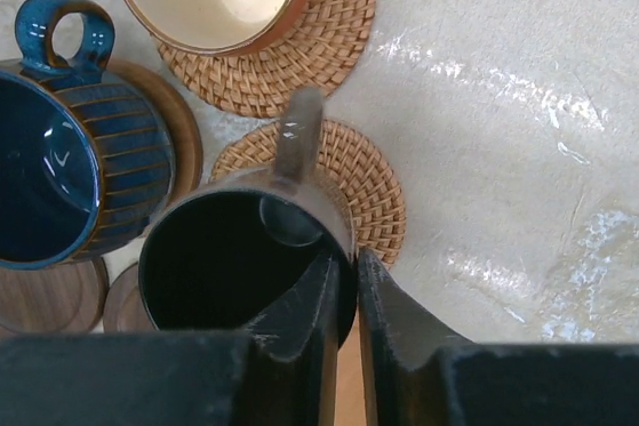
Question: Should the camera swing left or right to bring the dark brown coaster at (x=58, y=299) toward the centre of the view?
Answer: Left

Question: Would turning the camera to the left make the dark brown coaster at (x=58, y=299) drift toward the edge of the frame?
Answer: No

